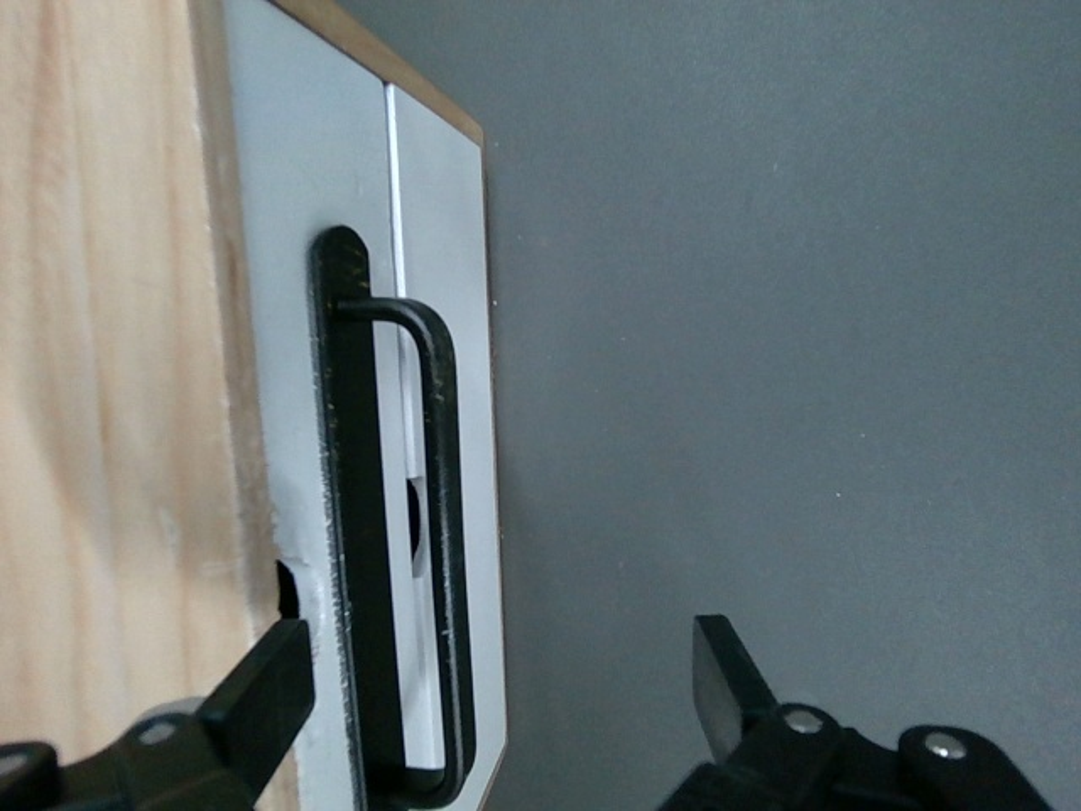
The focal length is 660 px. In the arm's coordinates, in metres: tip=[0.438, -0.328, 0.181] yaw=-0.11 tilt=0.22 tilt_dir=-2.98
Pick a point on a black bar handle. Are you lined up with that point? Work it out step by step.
Black bar handle: at (418, 786)
Spot straight below the gripper: (601, 476)
Offset right in the picture ~ -0.043 m
Offset up in the picture ~ -0.070 m
Picture right, in the arm's axes = (cos(yaw), sin(yaw)) = (cos(-0.11), sin(-0.11)) = (0.994, -0.110)
Picture up, in the arm's axes = (-sin(yaw), cos(yaw)) = (0.110, 0.994)
Move = offset right * picture right + offset up * picture up = -0.043 * (0.994, -0.110) + (-0.070) * (0.110, 0.994) = (-0.050, -0.065) m
New position = tip + move = (0.438, -0.328) + (-0.050, -0.065) = (0.388, -0.393) m
Distance to move = sqrt((-0.050)**2 + (-0.065)**2) = 0.082 m
Lined up (within 0.02 m)? 0.082 >= 0.02, so no
